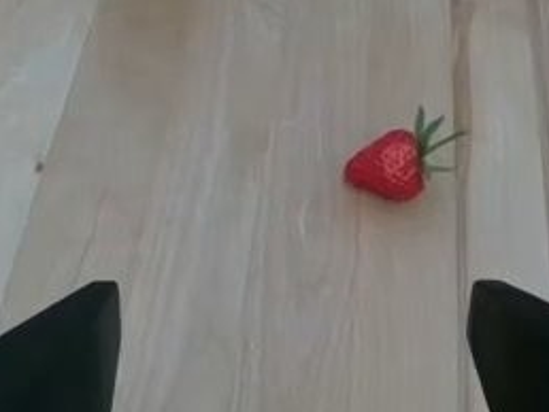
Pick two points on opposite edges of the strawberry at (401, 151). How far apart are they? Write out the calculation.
Real size ~ 2.9 cm
Endpoints: (386, 131), (425, 185)
Size in pixels = sqrt((425 - 386)**2 + (185 - 131)**2) = 67 px
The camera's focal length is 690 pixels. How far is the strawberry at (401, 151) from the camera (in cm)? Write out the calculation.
Distance from the camera = focal length * real size / size in pixels = 690 * 2.9 / 67 = 29.9 cm
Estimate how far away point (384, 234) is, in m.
0.311
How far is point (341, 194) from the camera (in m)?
0.316
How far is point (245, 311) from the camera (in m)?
0.281
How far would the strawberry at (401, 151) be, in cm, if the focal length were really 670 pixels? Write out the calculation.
Distance from the camera = focal length * real size / size in pixels = 670 * 2.9 / 67 = 29.0 cm
